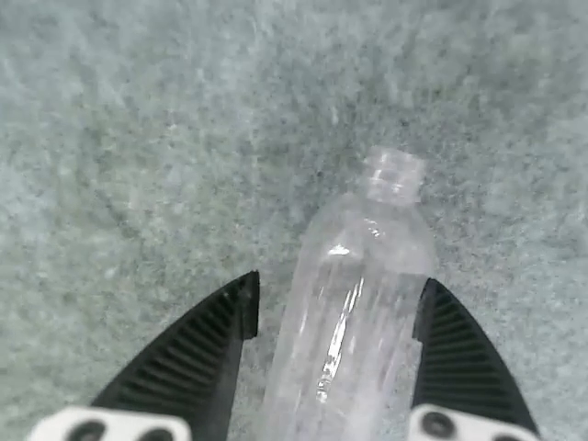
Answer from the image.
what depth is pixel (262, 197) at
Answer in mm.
The depth is 155 mm.
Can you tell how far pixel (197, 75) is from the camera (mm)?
Roughly 144 mm from the viewpoint.
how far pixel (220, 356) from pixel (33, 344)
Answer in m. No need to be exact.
Approximately 0.11 m.
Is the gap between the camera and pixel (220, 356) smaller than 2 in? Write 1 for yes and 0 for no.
0
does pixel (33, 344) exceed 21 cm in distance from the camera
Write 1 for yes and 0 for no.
0
